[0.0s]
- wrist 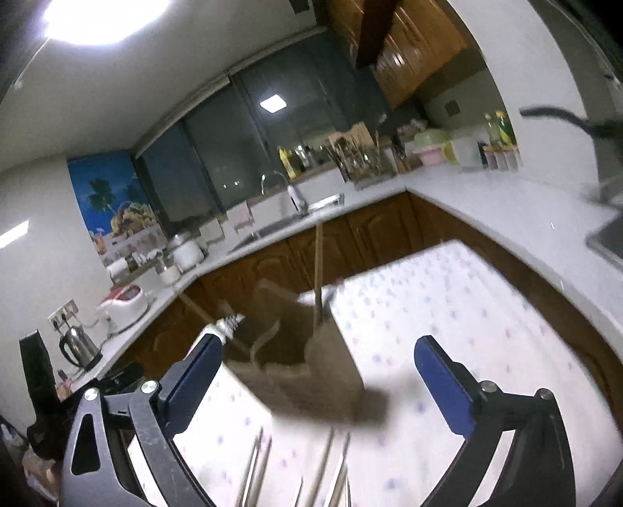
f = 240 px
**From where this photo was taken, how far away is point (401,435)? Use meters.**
0.205

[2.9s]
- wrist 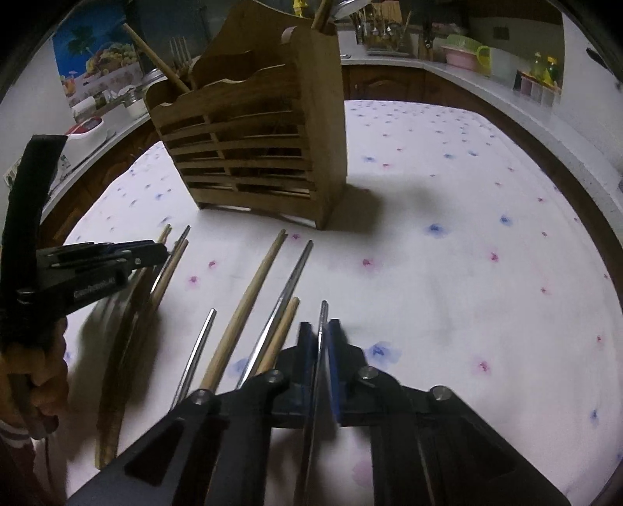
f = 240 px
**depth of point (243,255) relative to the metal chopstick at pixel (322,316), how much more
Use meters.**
0.038

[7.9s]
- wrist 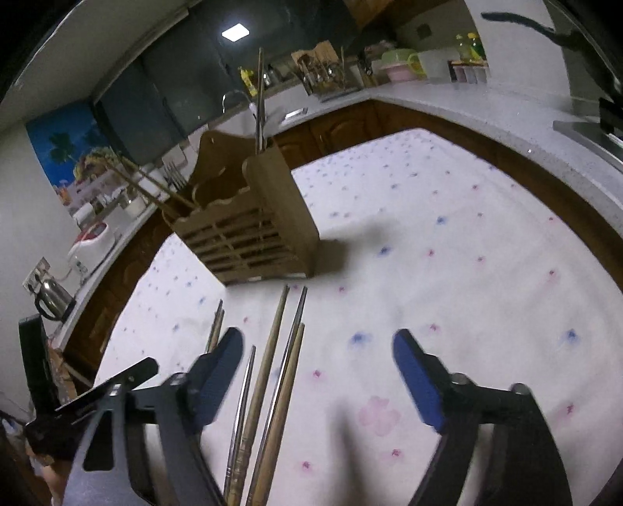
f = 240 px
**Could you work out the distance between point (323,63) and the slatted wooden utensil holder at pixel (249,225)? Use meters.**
1.490

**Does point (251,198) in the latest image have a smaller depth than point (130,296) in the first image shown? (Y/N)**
Y

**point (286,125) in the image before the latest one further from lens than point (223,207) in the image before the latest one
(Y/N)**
N

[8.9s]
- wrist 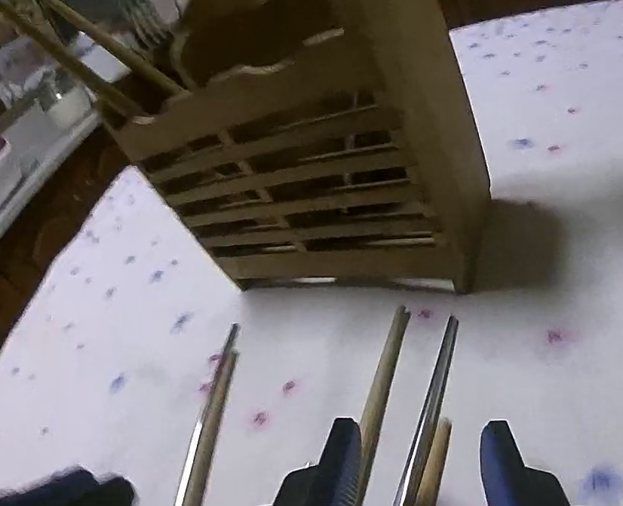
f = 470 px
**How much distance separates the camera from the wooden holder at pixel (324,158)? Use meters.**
0.168

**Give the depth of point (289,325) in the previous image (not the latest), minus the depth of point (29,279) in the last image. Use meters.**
-0.814

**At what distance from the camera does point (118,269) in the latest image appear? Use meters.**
0.392

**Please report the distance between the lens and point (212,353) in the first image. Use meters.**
0.097

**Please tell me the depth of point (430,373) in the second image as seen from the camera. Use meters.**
0.102

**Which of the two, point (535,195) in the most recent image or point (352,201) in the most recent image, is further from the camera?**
point (535,195) in the most recent image

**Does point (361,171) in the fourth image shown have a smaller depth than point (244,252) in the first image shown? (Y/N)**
Y

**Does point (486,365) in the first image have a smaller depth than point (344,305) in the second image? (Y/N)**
N

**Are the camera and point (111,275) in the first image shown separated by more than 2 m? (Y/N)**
N

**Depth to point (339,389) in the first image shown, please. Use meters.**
0.234

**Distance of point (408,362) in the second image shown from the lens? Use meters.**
0.108

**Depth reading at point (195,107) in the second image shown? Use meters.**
0.120

